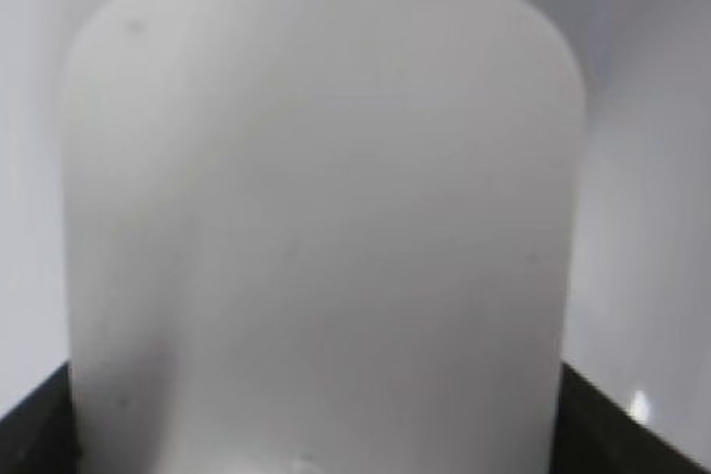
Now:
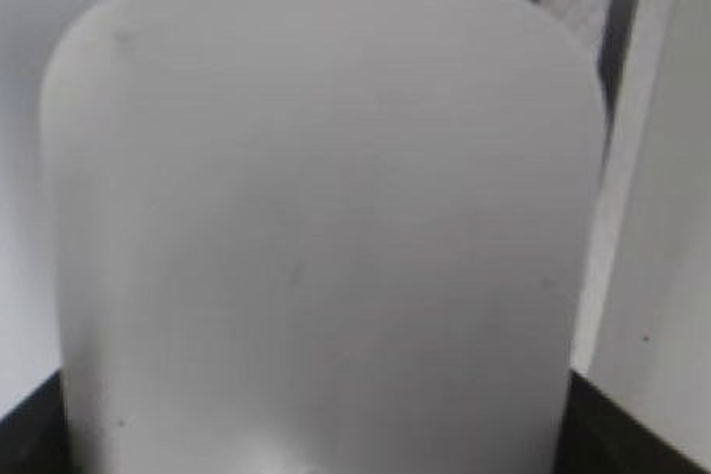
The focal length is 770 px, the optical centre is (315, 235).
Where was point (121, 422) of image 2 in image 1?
moved
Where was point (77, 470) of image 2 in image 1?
on the gripper
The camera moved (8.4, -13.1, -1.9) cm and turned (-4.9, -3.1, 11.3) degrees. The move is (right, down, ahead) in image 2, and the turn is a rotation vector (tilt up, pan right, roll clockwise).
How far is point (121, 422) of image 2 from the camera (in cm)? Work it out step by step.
In image 1: it moved, so can't triangulate
Depth: about 9.7 cm
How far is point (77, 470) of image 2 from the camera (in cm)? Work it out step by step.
In image 1: it moves with the camera, so can't triangulate
Depth: about 9.9 cm
